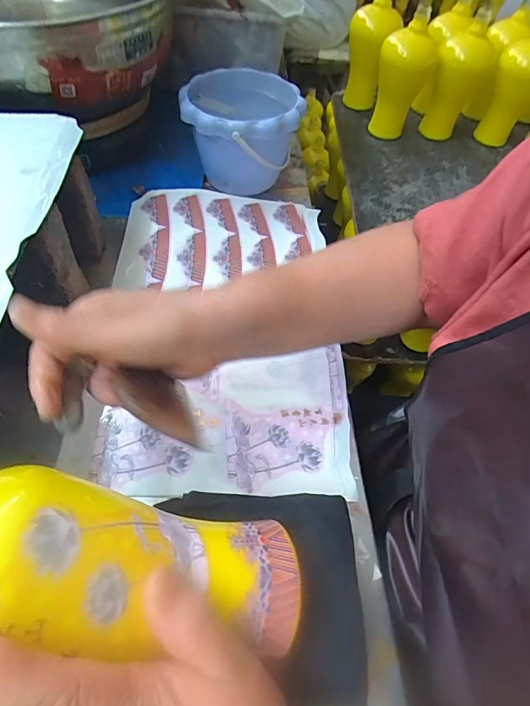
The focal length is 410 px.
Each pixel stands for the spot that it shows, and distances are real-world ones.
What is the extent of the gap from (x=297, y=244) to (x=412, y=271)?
230mm

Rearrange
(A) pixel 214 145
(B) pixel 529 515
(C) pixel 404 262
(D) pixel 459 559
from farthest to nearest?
(A) pixel 214 145 → (C) pixel 404 262 → (D) pixel 459 559 → (B) pixel 529 515

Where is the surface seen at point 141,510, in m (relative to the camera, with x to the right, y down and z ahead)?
(-0.062, 0.079, 0.205)

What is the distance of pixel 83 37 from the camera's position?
1.381 feet

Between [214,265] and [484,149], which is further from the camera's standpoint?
[484,149]

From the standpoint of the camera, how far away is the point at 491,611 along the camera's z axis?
0.648 ft

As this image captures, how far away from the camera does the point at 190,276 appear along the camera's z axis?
0.482 m

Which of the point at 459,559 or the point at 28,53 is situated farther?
the point at 28,53

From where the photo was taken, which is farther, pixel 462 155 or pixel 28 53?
pixel 462 155

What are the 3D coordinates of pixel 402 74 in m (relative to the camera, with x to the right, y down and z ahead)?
(0.253, -0.515, 0.755)

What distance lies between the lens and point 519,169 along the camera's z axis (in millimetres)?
227

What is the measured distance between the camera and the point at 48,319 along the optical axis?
0.233 metres

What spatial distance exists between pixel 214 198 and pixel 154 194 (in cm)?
7.9

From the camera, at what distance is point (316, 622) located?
0.238 m

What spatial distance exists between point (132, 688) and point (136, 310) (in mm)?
175

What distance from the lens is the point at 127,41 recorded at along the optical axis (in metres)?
0.433

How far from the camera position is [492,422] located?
0.216 meters

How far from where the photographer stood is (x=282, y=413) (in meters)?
0.383

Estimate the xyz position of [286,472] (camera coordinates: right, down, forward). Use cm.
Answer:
(1.9, 10.3, 35.4)

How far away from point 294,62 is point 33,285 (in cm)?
208.1

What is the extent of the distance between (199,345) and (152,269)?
26.2cm

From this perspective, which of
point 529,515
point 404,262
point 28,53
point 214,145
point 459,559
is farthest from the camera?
point 214,145

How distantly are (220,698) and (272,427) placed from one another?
221mm
